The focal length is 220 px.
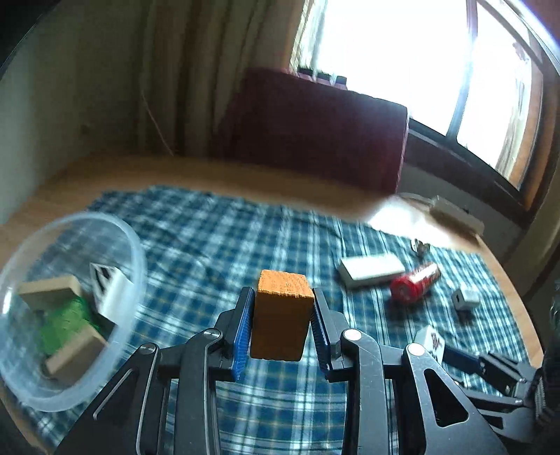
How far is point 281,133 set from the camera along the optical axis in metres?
0.483

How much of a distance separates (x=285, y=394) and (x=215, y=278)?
0.408 feet

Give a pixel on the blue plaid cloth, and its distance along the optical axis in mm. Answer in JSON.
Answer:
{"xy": [217, 245], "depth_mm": 236}

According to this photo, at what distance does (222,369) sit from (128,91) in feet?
2.583

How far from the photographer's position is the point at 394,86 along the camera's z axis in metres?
0.568

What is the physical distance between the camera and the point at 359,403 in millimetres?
43

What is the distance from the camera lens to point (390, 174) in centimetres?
46.7

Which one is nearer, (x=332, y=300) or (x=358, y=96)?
(x=332, y=300)

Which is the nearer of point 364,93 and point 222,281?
point 222,281

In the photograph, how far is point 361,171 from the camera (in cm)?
48.0

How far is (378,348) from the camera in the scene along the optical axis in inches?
2.57

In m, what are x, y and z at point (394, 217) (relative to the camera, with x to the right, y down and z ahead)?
(0.227, -0.039, 0.383)

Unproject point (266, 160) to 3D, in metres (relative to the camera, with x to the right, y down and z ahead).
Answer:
(-0.034, -0.194, 0.522)

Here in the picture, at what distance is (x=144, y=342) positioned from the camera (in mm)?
132

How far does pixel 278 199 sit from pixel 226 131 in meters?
0.304

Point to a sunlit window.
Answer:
(402, 59)

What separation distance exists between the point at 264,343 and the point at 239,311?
0.086 ft

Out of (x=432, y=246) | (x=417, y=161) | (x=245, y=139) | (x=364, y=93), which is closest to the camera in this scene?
(x=432, y=246)

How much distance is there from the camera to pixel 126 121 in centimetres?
49.3
